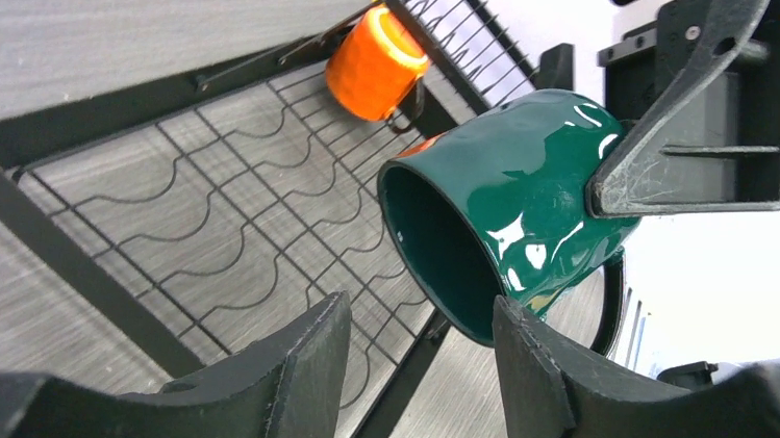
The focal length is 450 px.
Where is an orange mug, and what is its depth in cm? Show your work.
Pixel: (377, 66)
Opposite edges: (344, 106), (405, 30)
Size in pixels = √((405 − 344)² + (106 − 30)²) = 97 px
Actual size ≈ 10.2 cm
Depth = focal length × actual size ÷ size in pixels = 450 × 10.2 ÷ 97 = 47.3 cm
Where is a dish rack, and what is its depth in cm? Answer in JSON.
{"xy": [180, 187], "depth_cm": 33.8}
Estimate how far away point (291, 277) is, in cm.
36.2
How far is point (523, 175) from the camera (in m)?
0.155
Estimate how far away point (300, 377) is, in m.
0.089
